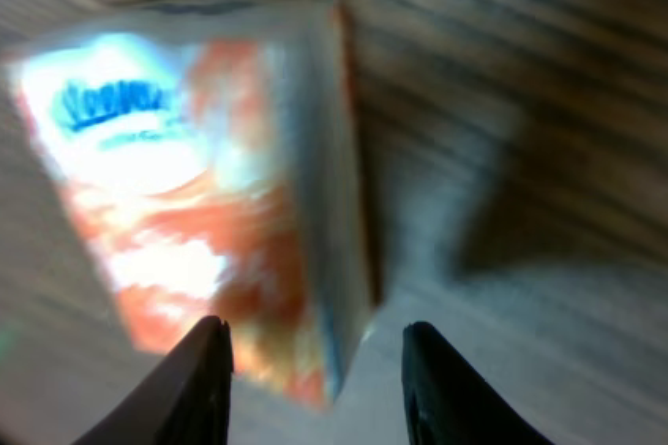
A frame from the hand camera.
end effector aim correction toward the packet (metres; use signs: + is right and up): -0.022, +0.048
